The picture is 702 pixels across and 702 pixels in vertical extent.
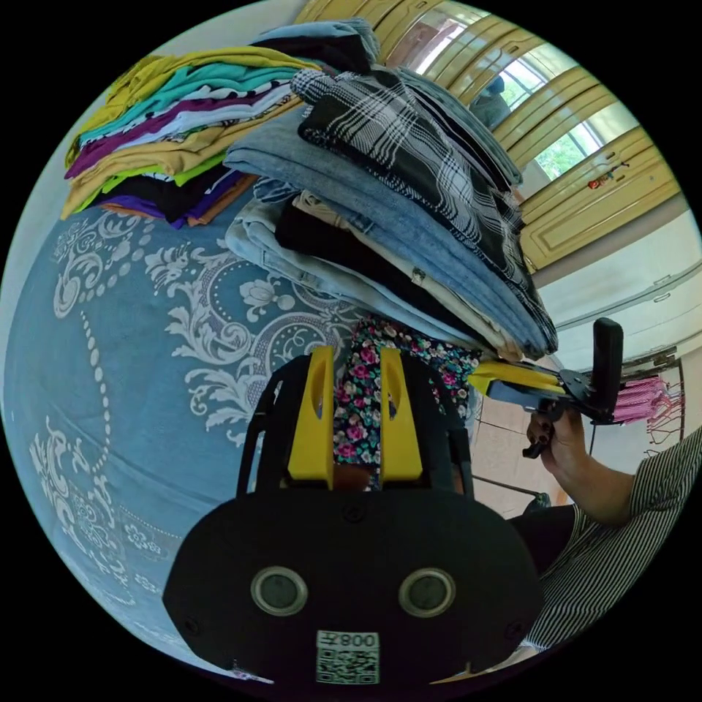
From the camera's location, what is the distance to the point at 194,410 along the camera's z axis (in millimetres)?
154

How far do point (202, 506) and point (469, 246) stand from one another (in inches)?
12.58

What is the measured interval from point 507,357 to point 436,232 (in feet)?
0.712

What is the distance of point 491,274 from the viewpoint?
13.2 centimetres

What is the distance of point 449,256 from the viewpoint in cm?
12.6

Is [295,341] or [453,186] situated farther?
[295,341]

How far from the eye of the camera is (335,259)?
16.9 cm

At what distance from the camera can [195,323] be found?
0.543 ft

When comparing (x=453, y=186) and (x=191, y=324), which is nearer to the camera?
(x=453, y=186)

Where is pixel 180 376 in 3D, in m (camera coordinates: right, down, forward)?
(-0.165, 0.017, 0.153)

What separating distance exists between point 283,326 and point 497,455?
4.675ft

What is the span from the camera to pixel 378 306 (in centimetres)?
20.7

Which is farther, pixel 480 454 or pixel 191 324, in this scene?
pixel 480 454

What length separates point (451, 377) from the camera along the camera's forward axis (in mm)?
235

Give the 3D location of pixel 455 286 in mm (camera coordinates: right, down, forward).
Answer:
(85, -61, 153)

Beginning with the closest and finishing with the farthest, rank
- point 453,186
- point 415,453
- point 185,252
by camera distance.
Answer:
point 415,453 < point 453,186 < point 185,252

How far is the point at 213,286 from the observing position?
17.6 centimetres

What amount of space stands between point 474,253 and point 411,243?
4.7 cm

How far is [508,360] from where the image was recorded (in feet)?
0.784

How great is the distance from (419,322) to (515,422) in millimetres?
1462

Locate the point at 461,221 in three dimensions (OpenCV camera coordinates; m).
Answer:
(0.068, -0.087, 0.103)

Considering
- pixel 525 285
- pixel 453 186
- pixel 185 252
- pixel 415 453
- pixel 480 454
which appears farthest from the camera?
pixel 480 454

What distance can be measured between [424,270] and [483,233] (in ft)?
0.182
